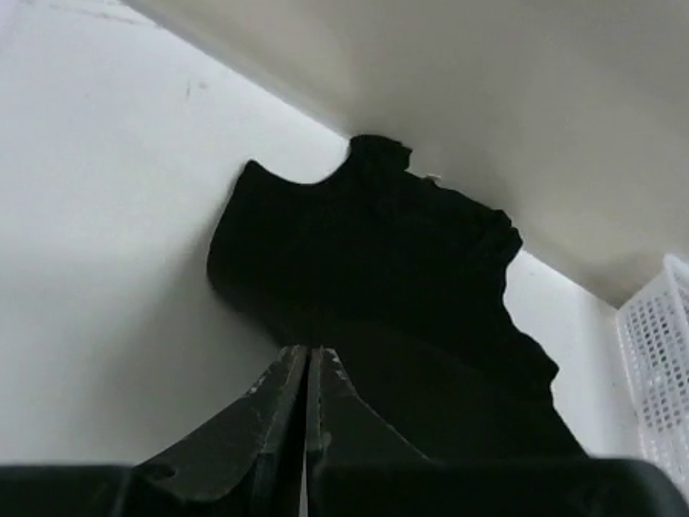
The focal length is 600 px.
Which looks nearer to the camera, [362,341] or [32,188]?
[32,188]

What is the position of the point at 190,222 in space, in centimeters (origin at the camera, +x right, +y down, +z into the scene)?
(-12.5, -2.9, 48.4)

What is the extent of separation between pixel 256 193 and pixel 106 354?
0.691 feet

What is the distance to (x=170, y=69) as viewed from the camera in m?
0.558

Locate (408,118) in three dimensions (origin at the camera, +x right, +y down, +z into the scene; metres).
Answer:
(0.071, -0.156, 0.683)

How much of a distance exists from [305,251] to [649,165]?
42.9 cm

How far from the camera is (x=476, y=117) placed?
0.672m

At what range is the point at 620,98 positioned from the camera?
0.635m

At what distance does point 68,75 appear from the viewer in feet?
1.586

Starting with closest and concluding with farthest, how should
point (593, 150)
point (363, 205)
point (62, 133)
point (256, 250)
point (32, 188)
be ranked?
point (32, 188)
point (62, 133)
point (256, 250)
point (363, 205)
point (593, 150)

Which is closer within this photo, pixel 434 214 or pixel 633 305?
pixel 434 214

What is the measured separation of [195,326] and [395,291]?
0.220 metres

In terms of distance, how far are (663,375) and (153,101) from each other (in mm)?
659

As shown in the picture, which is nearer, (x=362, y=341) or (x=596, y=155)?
(x=362, y=341)

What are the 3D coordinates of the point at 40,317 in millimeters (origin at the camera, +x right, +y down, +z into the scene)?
(-196, 38, 375)

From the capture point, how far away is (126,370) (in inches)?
15.37

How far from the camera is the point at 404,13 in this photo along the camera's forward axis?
1.929ft

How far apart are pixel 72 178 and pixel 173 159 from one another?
0.091 m

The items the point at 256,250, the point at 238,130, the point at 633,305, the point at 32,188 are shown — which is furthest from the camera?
the point at 633,305

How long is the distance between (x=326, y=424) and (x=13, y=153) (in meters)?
0.416

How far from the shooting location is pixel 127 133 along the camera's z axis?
49.2cm

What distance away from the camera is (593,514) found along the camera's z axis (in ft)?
0.102

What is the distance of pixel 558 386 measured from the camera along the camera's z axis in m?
0.684
